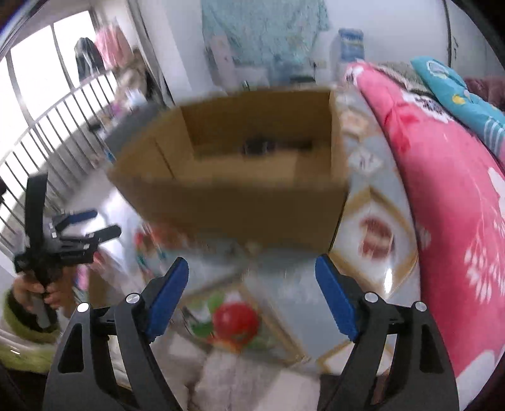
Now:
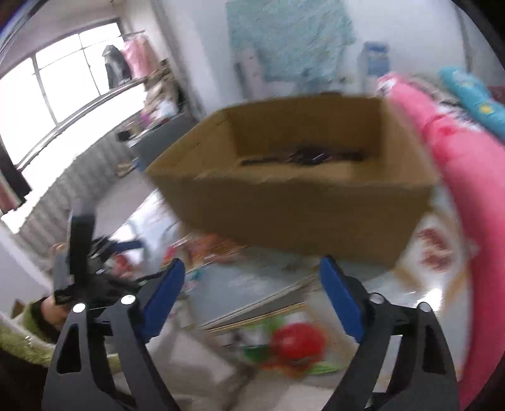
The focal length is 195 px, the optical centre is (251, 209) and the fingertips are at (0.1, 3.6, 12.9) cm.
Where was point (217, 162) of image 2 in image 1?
[174, 157]
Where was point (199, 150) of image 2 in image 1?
[155, 146]
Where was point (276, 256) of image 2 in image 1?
[219, 243]
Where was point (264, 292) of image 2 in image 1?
[208, 275]
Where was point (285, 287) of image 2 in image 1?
[226, 270]
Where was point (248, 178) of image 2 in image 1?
[192, 180]
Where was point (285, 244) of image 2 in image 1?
[226, 232]
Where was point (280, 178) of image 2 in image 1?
[217, 181]
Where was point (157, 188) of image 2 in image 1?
[115, 187]
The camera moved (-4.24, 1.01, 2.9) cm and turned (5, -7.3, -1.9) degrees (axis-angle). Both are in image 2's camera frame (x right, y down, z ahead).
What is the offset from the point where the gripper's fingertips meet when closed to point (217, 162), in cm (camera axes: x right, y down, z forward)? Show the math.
Same point in image 1: (174, 157)
Lens distortion: too large to triangulate
Depth ≈ 34.1 cm
Right of the camera ≈ -6.1 cm
Down from the camera ≈ -8.3 cm
Offset = (right, down, depth) − fingertips = (-6.1, -8.3, 34.1) − (0.1, 3.6, 12.9) = (-6.2, -11.9, 21.2) cm
Between the fingers? no
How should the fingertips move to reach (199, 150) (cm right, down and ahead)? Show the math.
Same point in image 1: (155, 146)
Lens distortion: too large to triangulate
Depth ≈ 29.6 cm
Right of the camera ≈ -8.4 cm
Down from the camera ≈ -9.5 cm
Offset = (right, down, depth) − fingertips = (-8.4, -9.5, 29.6) − (0.1, 3.6, 12.9) = (-8.5, -13.1, 16.7) cm
Between the fingers? no
